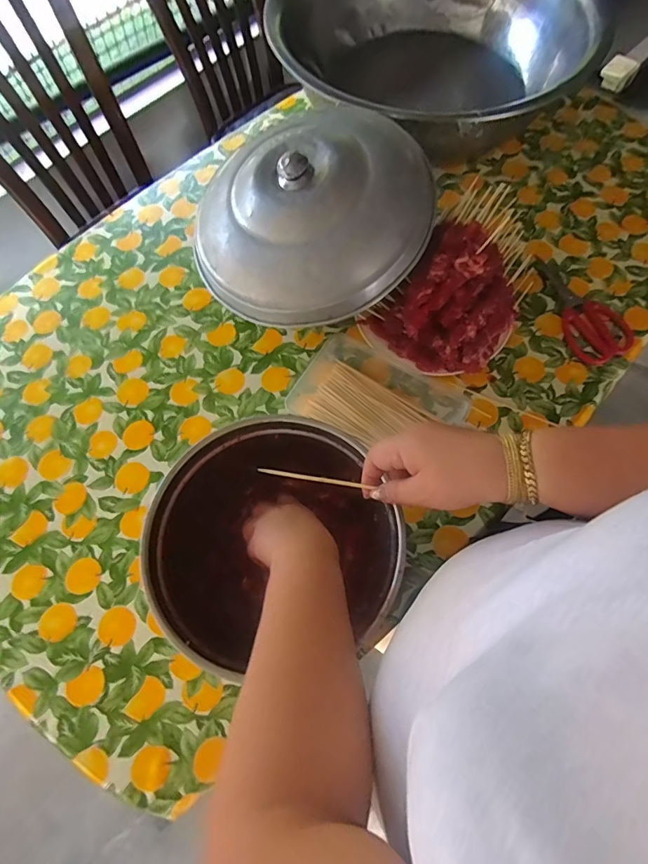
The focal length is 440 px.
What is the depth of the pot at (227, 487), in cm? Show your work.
Edge pixels: (239, 422), (239, 683)
Real size: about 31.2 cm
Size in pixels = 683 - 422 = 261 px
Distance = focal length * real size / size in pixels = 440 * 31.2 / 261 = 52.6 cm
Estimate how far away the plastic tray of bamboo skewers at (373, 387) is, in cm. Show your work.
Edge pixels: (319, 351), (460, 422)
Real size: about 23.9 cm
Size in pixels = sqrt((460 - 319)^2 + (422 - 351)^2) = 158 px
Distance = focal length * real size / size in pixels = 440 * 23.9 / 158 = 66.6 cm
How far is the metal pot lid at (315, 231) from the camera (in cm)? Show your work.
Edge pixels: (196, 217), (436, 217)
Real size: about 33.5 cm
Size in pixels = 436 - 196 = 240 px
Distance = focal length * real size / size in pixels = 440 * 33.5 / 240 = 61.4 cm
